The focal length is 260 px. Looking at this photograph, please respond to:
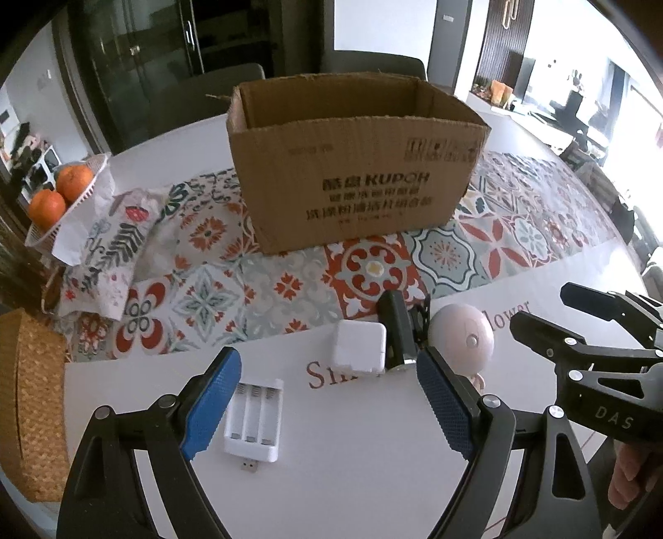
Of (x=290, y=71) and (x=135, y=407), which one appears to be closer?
(x=135, y=407)

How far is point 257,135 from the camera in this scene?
0.485 feet

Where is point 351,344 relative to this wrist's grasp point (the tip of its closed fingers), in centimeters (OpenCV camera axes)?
(1.8, 1.5, 6.7)

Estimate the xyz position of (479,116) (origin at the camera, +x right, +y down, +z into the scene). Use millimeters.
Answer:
(148, -163, 178)

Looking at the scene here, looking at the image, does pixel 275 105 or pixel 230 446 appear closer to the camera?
pixel 230 446

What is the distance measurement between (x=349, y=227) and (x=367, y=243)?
3.5cm

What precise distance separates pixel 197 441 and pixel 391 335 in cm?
17.2

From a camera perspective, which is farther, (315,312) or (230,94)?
(230,94)

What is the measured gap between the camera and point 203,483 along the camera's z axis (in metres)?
0.155

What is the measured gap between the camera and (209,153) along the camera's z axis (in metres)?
0.398

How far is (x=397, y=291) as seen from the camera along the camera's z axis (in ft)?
0.731

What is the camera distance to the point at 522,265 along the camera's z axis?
27.2 centimetres

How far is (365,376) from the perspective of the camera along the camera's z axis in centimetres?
19.9

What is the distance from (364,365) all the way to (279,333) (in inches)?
3.39

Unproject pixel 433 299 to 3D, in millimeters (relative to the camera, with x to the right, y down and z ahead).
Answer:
(108, 19, 249)

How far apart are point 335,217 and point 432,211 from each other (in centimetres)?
11.4

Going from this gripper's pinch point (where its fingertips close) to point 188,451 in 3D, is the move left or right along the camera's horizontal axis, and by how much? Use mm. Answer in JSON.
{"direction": "left", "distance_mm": 42}

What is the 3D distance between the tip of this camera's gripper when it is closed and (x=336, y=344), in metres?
0.070

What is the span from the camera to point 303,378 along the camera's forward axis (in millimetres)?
210

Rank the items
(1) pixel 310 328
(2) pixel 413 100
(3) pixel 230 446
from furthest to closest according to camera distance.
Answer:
(2) pixel 413 100
(1) pixel 310 328
(3) pixel 230 446

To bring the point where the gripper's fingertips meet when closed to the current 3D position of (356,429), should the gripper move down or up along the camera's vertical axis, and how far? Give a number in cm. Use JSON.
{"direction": "down", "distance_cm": 8.9}

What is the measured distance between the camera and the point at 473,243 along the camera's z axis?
0.944 ft

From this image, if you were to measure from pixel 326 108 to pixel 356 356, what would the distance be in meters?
0.281

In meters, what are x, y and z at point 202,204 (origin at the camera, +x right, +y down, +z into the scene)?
(-0.181, -0.111, 0.322)

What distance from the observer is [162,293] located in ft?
0.822

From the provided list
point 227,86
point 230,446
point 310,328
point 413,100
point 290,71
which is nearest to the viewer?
point 230,446

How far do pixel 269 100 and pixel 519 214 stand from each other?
1.331ft
